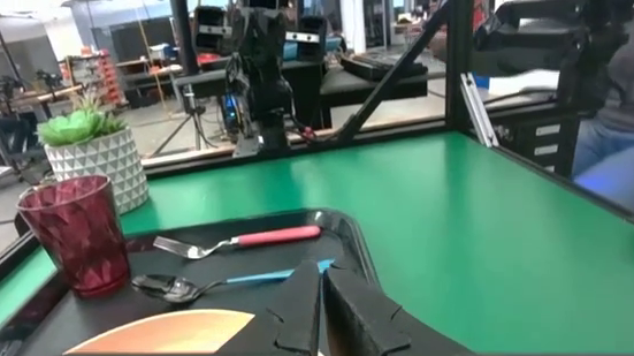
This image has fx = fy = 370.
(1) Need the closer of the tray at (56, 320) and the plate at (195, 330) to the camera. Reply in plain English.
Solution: The plate, by the look of it.
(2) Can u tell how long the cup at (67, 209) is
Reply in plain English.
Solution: Somewhere around 5.6 inches.
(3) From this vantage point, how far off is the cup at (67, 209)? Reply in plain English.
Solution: Close to 15.1 inches.
